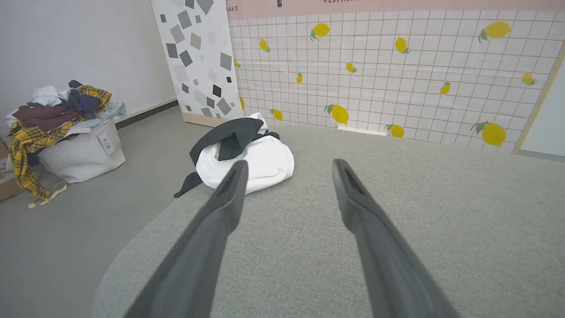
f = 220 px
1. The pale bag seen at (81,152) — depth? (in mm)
roughly 1018 mm
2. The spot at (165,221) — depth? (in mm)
roughly 327 mm
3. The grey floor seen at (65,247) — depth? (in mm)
roughly 760 mm
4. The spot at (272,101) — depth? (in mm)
roughly 1197 mm
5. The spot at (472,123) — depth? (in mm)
roughly 821 mm
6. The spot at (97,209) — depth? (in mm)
roughly 924 mm
